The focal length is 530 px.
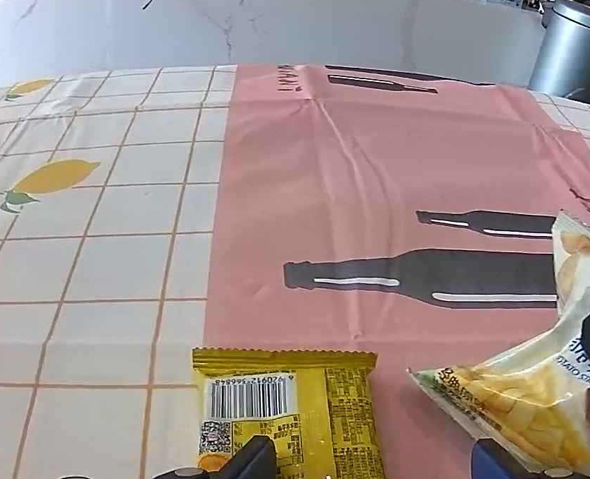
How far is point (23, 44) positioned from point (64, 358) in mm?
1669

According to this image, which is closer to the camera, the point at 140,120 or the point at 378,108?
the point at 140,120

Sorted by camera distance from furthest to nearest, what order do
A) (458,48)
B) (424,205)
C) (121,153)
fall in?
(458,48)
(121,153)
(424,205)

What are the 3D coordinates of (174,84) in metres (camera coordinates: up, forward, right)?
(0.136, 0.438, -0.107)

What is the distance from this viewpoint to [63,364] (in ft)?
0.663

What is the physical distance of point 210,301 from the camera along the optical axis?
0.236 m

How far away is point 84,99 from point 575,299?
40.0 centimetres

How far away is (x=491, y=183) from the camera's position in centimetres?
33.9

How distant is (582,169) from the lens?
1.232ft

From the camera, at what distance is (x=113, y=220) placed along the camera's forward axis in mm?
282

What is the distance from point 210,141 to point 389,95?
0.174 metres

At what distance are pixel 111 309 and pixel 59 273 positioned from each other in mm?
42

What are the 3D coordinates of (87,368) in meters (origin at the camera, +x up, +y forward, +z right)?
(-0.050, 0.202, -0.087)

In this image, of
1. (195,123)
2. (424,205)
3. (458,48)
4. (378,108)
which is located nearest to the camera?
(424,205)

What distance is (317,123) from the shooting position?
0.382 m

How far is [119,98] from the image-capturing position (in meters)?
0.415

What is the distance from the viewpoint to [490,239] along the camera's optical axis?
287mm

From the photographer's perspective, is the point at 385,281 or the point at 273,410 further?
the point at 385,281

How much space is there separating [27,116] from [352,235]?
0.296 meters

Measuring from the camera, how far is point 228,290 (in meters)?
0.242

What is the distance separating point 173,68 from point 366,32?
4.229ft

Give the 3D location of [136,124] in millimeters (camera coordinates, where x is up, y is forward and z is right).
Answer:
(87, 373, -118)

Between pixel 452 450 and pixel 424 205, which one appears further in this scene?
pixel 424 205
